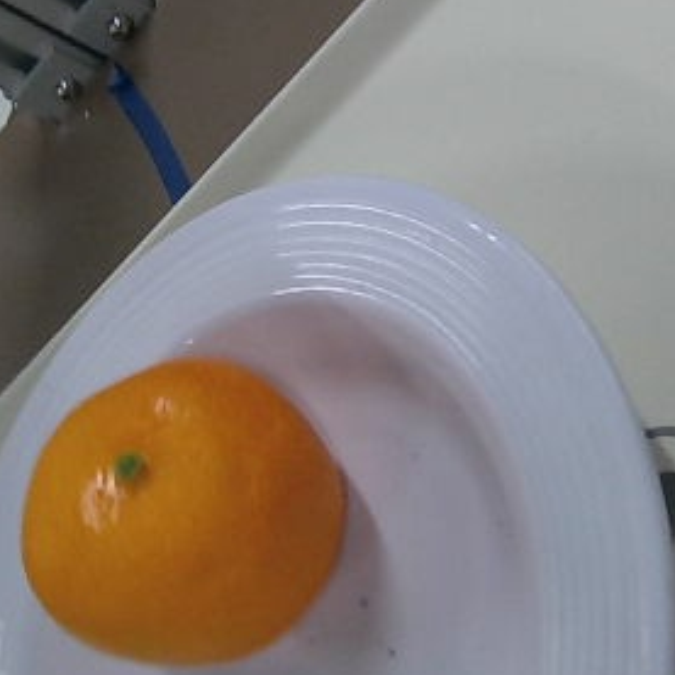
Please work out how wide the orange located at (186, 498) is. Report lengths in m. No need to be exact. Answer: The orange located at (186, 498) has a width of 0.07 metres.
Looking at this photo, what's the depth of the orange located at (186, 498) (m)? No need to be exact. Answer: Measured from the camera, the orange located at (186, 498) is 0.22 metres away.
